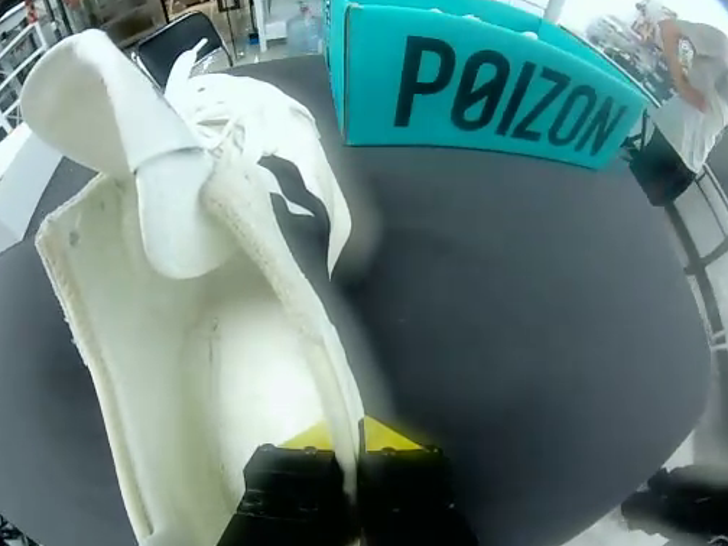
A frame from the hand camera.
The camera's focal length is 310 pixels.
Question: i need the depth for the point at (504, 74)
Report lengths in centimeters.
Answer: 22.8 cm

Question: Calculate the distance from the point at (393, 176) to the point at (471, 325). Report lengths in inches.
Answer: 6.2 in

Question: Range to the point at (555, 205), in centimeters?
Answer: 29.6 cm

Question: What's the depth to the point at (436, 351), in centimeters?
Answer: 21.2 cm

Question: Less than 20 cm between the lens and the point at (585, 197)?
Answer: No

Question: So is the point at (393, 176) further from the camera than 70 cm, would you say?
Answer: No

